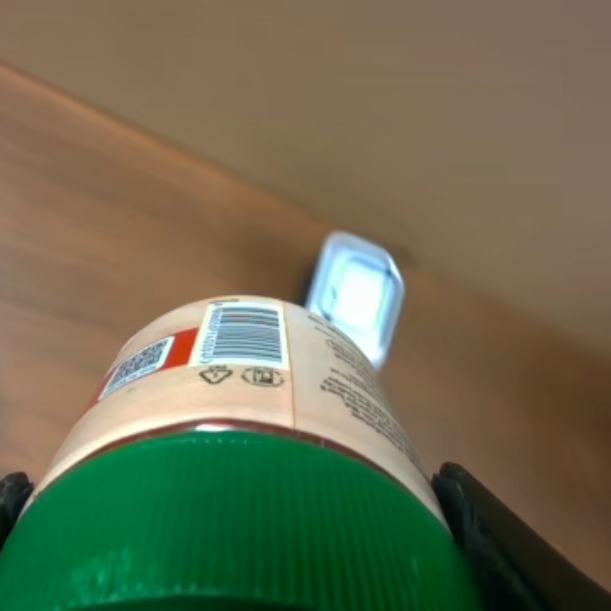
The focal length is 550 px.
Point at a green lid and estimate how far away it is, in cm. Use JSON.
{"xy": [199, 520], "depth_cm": 6.2}
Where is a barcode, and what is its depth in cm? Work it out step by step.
Location: (241, 333)
Opposite edges: (200, 332), (283, 335)
Size in pixels = √((283 − 200)² + (335 − 332)²) = 83 px
Actual size ≈ 1.5 cm
Depth = focal length × actual size / size in pixels = 550 × 1.5 / 83 = 9.9 cm
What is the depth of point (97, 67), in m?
0.56
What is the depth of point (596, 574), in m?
0.65
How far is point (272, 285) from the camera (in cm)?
61.7
